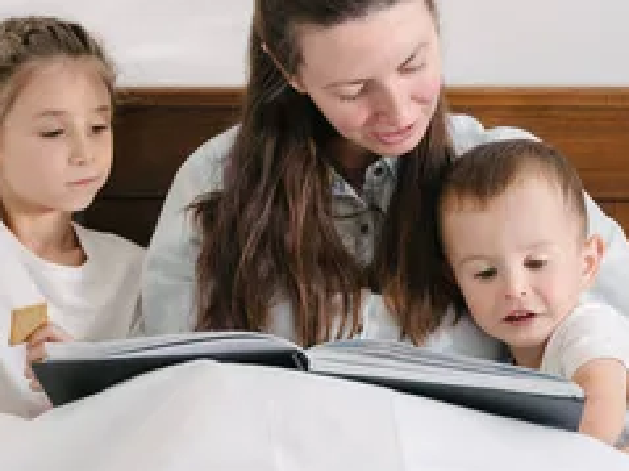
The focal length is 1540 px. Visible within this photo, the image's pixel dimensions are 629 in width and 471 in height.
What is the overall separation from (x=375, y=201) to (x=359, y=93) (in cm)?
20

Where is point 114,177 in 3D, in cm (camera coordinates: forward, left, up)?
(189, 25, 7)

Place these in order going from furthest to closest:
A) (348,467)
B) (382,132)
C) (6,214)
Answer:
1. (6,214)
2. (382,132)
3. (348,467)

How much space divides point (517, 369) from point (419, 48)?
1.22ft

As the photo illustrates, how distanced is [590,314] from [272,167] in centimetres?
37

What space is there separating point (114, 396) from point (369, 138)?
407mm

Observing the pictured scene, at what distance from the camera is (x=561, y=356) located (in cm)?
153

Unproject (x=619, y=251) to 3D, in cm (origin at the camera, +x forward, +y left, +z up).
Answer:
(168, -33, -2)

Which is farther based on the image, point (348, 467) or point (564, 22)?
point (564, 22)

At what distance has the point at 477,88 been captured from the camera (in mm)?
1878

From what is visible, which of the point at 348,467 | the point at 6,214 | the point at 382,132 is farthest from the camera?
the point at 6,214

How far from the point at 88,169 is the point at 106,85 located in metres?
0.11

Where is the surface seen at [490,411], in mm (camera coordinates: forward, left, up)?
(1292, -148, -148)

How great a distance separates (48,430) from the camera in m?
1.29

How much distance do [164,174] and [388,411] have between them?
0.74 m

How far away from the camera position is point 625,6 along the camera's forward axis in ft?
6.31

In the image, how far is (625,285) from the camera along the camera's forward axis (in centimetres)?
165

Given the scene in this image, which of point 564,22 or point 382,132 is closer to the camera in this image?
point 382,132

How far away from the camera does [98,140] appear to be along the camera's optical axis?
1.76 meters

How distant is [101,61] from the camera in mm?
1788

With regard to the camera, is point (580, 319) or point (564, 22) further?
point (564, 22)

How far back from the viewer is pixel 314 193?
164 centimetres

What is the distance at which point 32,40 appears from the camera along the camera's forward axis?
1750 millimetres
